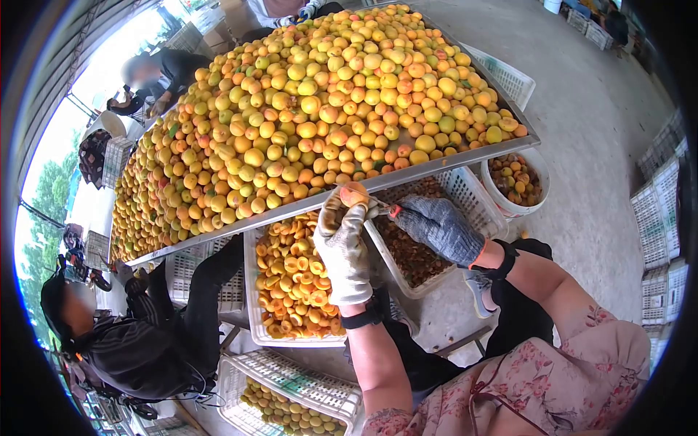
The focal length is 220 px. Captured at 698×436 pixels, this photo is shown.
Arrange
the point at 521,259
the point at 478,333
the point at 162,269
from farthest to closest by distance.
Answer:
the point at 162,269
the point at 478,333
the point at 521,259

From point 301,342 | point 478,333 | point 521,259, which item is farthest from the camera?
point 478,333

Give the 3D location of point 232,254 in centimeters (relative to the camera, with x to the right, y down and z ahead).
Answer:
(-47.0, 18.4, 76.2)

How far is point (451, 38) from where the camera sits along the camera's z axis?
563 mm

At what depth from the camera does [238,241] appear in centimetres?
83.7

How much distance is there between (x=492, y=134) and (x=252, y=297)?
82.5 cm

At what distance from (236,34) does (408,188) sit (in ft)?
8.052

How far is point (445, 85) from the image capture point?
18.72 inches

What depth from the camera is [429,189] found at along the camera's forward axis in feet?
2.791

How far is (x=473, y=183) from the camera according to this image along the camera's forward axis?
59.2 cm

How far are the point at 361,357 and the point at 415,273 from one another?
1.644 feet

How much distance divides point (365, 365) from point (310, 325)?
0.380 m

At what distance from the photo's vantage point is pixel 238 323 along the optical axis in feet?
2.842

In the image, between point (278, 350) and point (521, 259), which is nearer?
point (521, 259)

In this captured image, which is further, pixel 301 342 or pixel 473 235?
pixel 301 342

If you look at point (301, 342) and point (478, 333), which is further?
point (478, 333)

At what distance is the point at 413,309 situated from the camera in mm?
741

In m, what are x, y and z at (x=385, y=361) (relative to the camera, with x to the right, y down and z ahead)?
(0.047, 0.230, 0.272)

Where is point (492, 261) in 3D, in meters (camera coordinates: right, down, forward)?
(0.183, 0.072, 0.247)

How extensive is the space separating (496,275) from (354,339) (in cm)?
22.7

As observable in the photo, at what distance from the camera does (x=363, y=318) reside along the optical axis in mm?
288

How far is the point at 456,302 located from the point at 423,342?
0.640ft

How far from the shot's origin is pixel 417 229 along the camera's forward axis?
0.875ft
